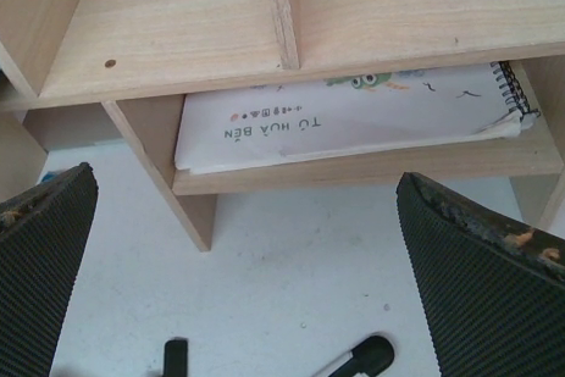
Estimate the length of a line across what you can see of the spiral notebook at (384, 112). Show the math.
Actual size: about 29.1 cm
Edge pixels: (179, 135), (525, 97)
Size in pixels = sqrt((525 - 179)^2 + (135 - 97)^2) = 348 px
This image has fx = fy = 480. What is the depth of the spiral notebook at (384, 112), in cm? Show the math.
Depth = focal length * actual size / size in pixels = 480 * 29.1 / 348 = 40.1 cm
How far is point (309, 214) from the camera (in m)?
0.513
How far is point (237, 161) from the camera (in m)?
0.409
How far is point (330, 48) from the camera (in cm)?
30.4
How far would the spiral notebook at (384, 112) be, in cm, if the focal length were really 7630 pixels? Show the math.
Depth = focal length * actual size / size in pixels = 7630 * 29.1 / 348 = 638.0 cm
